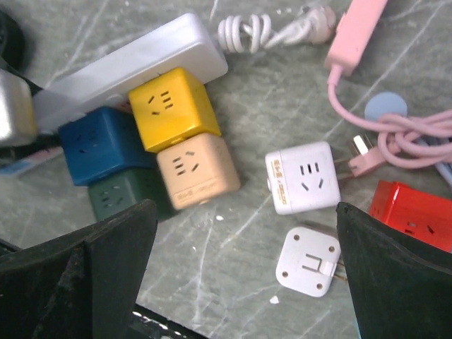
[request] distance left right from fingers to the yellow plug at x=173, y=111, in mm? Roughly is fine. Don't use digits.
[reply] Left by sixty-nine millimetres.
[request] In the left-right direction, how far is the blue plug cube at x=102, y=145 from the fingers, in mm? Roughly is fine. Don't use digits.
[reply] Left by one hundred thirty-seven millimetres.
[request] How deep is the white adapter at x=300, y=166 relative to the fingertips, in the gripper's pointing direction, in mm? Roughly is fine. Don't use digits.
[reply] Ninety millimetres.
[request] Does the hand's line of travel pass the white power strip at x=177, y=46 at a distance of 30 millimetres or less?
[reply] No.
